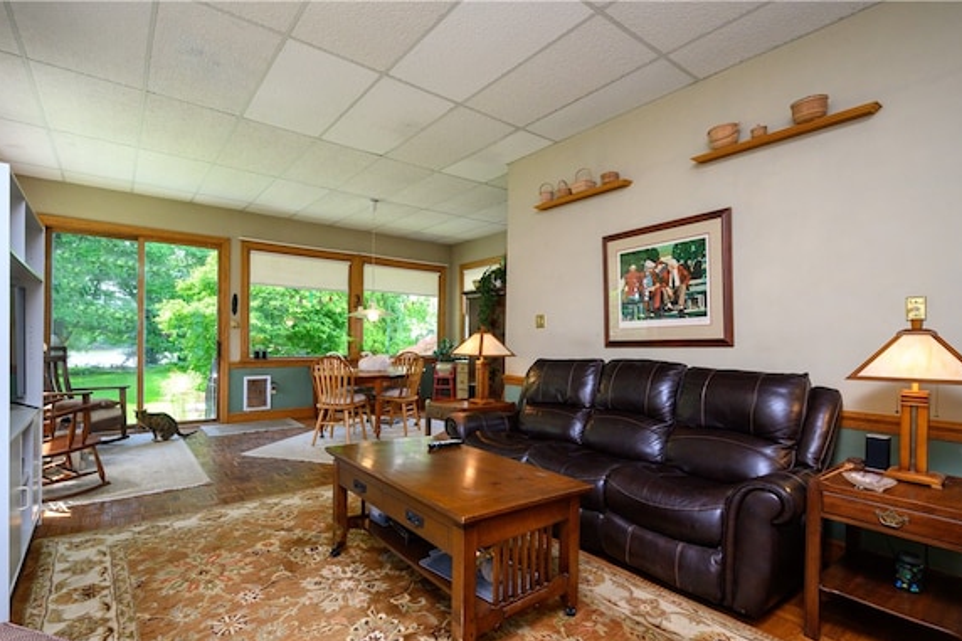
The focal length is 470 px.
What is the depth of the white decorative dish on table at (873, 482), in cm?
175.4
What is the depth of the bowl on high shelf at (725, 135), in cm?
275.4
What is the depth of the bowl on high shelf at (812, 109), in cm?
240.2
